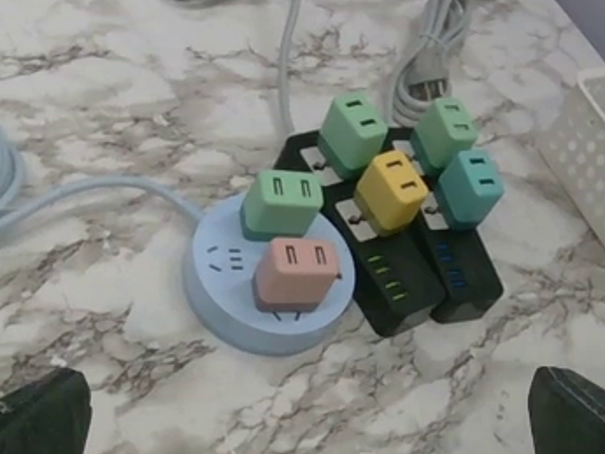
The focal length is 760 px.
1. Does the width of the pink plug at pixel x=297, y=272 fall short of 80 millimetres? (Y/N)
Y
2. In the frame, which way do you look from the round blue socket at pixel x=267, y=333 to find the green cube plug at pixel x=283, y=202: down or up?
up
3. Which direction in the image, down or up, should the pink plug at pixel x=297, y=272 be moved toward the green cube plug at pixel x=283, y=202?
up
